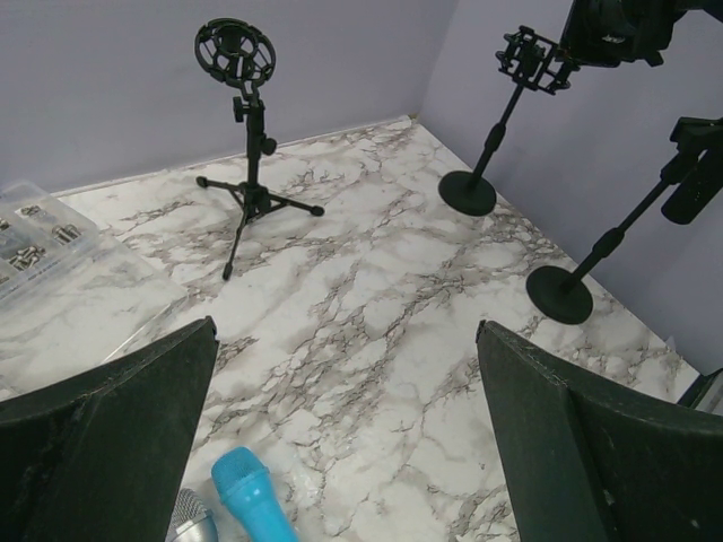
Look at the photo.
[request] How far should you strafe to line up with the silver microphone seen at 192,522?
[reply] left 13.7 centimetres
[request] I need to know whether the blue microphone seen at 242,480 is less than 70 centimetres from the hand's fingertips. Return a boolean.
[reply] true
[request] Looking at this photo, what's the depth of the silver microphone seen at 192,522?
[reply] 36.5 centimetres
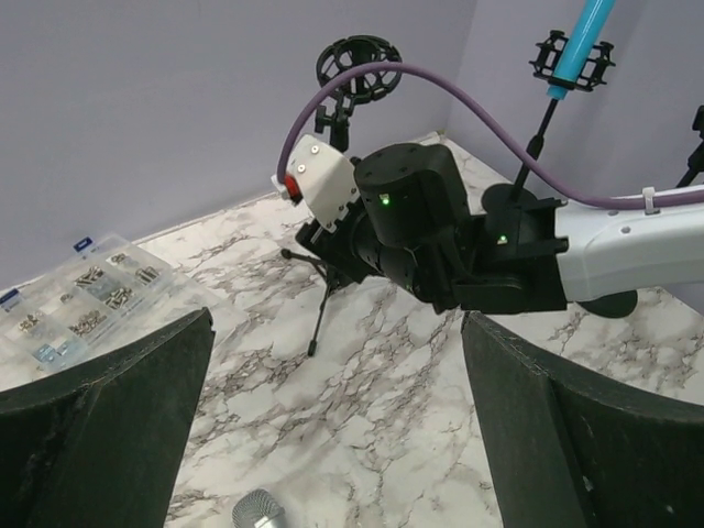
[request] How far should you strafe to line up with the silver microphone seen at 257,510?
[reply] left 8.8 centimetres
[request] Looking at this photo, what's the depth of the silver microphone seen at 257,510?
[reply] 41.4 centimetres
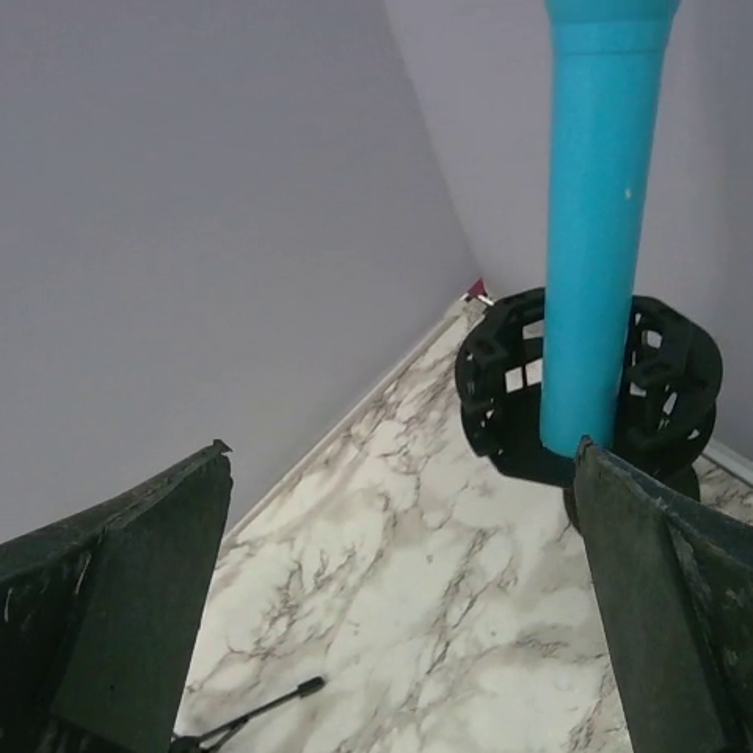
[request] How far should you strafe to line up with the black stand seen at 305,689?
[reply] left 9.5 centimetres
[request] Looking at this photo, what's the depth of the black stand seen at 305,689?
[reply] 51.1 centimetres
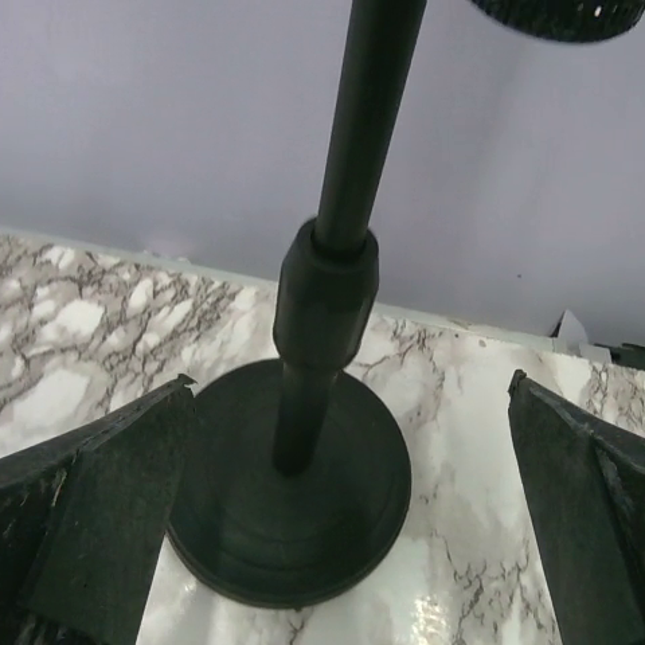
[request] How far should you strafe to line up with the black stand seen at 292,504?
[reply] left 2.7 centimetres
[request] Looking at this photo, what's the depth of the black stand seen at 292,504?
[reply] 21.8 centimetres
